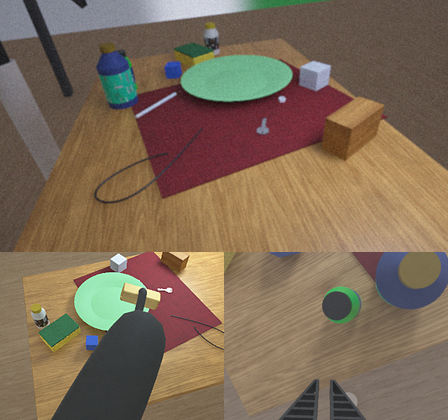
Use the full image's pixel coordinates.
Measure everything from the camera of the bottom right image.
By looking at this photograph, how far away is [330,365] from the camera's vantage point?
35.0cm

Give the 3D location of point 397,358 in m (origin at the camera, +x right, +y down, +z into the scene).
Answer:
(0.087, 0.032, 0.332)

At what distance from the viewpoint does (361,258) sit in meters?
0.32

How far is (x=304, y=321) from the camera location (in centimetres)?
34.6

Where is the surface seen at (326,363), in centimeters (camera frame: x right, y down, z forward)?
(-1.5, 4.2, 35.1)

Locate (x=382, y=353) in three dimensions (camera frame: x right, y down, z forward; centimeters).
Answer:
(6.6, 2.5, 33.4)

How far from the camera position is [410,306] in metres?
0.22

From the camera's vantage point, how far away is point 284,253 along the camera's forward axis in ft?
1.04

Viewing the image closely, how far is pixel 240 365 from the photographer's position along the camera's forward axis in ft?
1.24

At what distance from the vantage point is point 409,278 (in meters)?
0.18

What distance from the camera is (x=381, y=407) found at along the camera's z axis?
1.19m

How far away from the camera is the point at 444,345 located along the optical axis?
1090 millimetres
